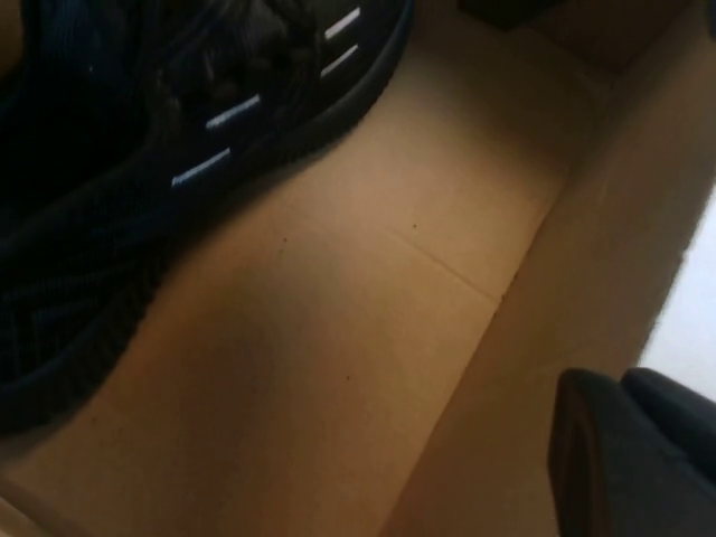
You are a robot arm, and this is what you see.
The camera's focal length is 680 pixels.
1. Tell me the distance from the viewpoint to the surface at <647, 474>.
roughly 7.7 centimeters
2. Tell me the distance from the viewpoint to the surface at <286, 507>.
roughly 23.7 centimeters
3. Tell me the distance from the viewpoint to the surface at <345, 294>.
roughly 26.8 centimeters
